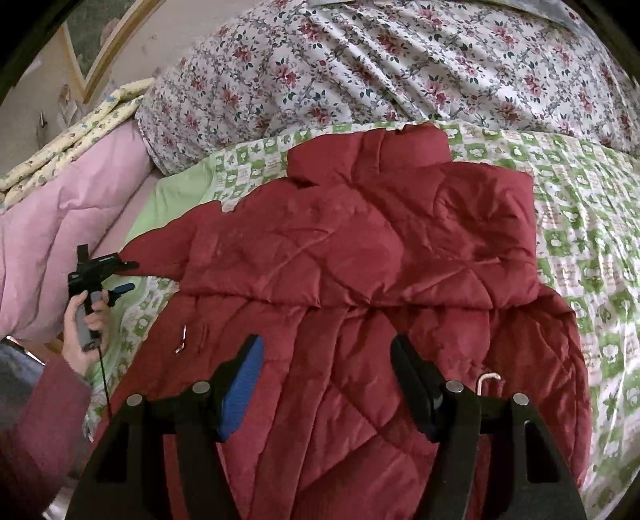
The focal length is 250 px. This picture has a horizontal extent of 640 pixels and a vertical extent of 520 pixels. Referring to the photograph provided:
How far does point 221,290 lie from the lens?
261 millimetres

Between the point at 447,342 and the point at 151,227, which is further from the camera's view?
the point at 151,227

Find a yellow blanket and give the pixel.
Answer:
(76,136)

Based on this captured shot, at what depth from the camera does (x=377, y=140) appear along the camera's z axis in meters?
0.33

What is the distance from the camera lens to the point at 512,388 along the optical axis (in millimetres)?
117

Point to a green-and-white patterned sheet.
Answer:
(580, 224)

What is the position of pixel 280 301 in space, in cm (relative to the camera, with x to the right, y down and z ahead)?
(-4.3, 2.7, 23.3)

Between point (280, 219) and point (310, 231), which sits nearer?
point (310, 231)

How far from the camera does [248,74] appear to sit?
14.03 inches

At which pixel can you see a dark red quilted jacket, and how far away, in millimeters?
(360, 260), 215 millimeters

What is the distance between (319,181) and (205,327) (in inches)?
10.18

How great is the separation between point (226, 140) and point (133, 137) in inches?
13.52

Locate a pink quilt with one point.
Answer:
[60,224]

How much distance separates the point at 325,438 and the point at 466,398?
126 millimetres

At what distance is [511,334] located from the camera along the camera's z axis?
143mm

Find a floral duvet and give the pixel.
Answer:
(400, 64)

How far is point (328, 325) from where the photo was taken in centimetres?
20.9

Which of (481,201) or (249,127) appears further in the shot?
(249,127)

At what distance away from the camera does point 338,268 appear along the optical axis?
0.22 meters

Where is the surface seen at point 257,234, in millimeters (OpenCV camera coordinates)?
(-77, -46, 275)

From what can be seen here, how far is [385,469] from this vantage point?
0.392 ft

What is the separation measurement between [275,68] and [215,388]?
50.2 centimetres
